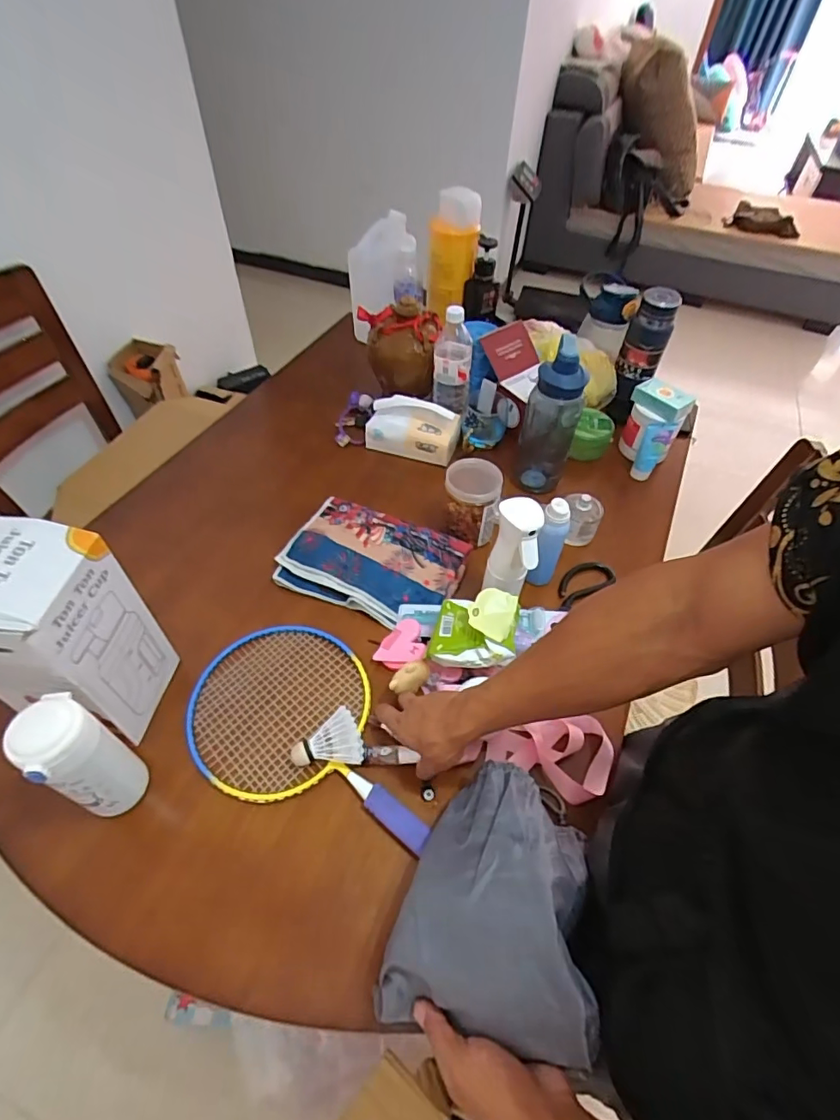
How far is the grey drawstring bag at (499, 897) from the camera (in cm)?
47.8
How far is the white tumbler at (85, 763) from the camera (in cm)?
52.7
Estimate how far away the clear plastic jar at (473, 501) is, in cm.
80.8
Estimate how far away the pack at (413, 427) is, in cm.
94.8
